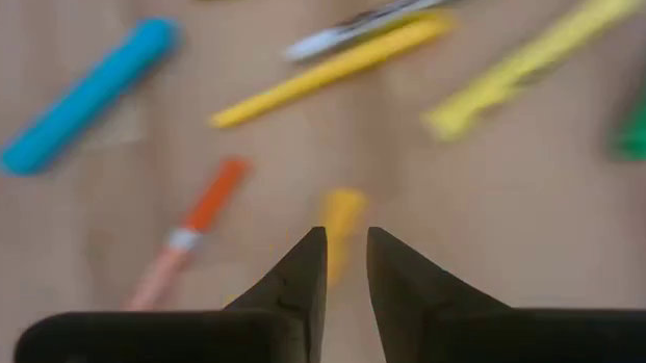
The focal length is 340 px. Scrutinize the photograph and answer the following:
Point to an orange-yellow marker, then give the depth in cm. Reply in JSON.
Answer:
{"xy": [340, 219], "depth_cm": 17.3}

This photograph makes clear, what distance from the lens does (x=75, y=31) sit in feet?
0.652

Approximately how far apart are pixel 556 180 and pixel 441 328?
0.157 metres

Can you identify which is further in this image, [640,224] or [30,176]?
[30,176]

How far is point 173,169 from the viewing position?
0.190 m

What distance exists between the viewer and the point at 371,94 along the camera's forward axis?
0.186m

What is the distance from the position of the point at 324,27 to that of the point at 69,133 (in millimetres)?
155

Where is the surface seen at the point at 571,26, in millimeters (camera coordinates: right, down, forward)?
(124, -78, 170)

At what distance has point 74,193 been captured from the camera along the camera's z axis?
193 millimetres

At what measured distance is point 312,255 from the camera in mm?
82

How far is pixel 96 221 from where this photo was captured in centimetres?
19.1

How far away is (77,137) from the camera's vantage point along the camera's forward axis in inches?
7.67

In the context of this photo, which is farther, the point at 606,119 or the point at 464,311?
the point at 606,119

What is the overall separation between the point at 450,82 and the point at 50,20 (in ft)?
0.781

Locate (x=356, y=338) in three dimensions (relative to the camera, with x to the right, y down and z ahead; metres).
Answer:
(0.018, 0.083, 0.179)

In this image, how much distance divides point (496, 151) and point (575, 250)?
64 mm

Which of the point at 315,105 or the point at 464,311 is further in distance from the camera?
the point at 315,105

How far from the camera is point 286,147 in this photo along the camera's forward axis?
0.613 feet
